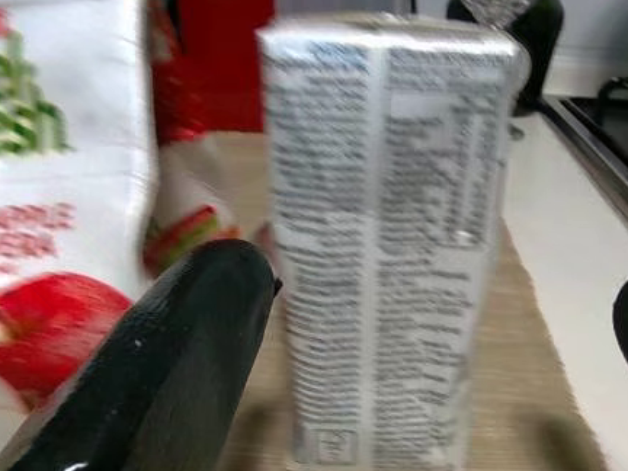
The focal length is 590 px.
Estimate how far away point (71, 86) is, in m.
0.116
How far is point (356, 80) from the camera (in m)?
0.101
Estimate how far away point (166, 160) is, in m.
0.139
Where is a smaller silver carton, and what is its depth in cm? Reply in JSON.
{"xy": [381, 240], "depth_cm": 11.2}
